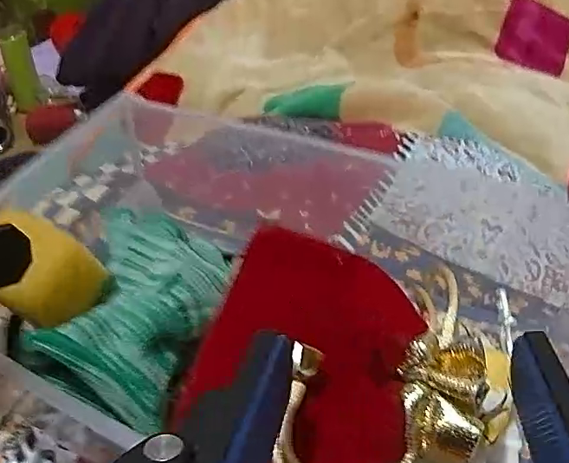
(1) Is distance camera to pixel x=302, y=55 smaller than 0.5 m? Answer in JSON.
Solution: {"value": false}
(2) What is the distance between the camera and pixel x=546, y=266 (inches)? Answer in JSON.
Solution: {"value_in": 8.7}
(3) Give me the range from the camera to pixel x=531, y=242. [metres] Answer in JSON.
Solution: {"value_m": 0.220}
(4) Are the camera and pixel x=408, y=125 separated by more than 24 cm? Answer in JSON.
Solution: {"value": true}
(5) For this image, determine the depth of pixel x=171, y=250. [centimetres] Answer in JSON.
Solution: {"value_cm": 21.6}
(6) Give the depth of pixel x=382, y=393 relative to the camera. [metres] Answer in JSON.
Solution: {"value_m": 0.137}
